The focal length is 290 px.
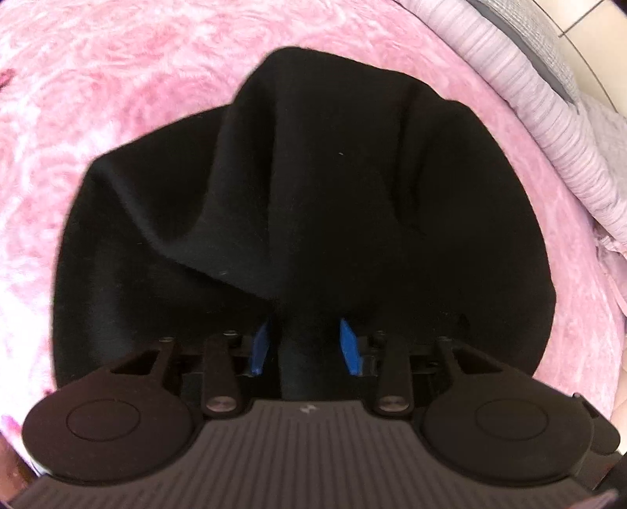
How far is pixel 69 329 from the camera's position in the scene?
13.6 cm

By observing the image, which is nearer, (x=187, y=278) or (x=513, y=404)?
(x=513, y=404)

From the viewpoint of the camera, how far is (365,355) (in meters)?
0.104

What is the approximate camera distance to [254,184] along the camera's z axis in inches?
6.22

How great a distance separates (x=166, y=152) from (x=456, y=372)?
21.1 cm

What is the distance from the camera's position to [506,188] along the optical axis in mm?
221

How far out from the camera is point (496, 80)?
437 millimetres

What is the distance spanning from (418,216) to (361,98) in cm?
11.0

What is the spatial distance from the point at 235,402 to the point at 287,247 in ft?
0.330

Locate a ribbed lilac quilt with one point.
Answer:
(549, 118)

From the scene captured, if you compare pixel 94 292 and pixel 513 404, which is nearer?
pixel 513 404

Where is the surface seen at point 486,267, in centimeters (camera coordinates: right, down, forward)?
(15.2, 0.9, 22.4)

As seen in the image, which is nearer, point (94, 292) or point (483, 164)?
point (94, 292)

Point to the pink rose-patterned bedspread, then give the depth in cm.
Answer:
(98,78), 20.0 cm

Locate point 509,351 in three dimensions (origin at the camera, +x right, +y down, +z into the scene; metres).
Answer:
(0.181, 0.086, 0.216)

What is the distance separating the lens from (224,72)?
25.8 centimetres

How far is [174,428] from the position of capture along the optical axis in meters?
0.051

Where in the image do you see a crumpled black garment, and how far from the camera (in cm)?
(314, 196), 16.1 cm

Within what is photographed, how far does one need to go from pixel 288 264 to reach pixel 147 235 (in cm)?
8.7

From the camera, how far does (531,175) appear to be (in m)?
0.437
